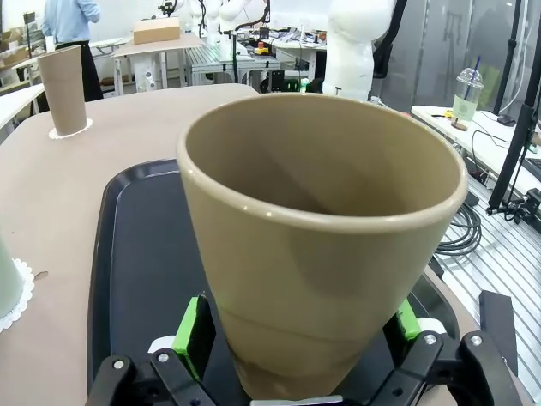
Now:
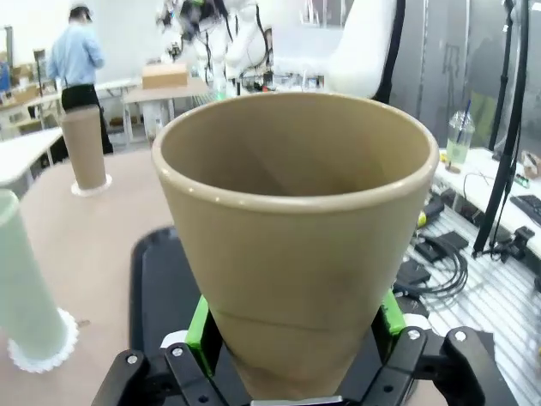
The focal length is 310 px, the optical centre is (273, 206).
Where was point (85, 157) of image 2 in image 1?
[63, 97]
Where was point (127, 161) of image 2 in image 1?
[111, 105]
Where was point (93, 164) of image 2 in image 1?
[72, 104]
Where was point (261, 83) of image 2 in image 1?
[257, 38]
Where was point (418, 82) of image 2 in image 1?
[419, 47]
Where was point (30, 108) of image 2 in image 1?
[19, 70]
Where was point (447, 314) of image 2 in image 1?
[460, 274]
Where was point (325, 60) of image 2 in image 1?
[324, 16]
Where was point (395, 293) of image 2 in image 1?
hidden
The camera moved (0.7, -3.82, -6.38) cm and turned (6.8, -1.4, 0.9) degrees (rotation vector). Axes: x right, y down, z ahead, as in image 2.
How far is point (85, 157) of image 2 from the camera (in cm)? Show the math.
In image 1: (63, 97)
Lens distortion: too large to triangulate
Estimated depth ≈ 52.8 cm
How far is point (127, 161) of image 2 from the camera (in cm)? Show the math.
In image 1: (111, 105)
Lens distortion: too large to triangulate
Estimated depth ≈ 70.7 cm
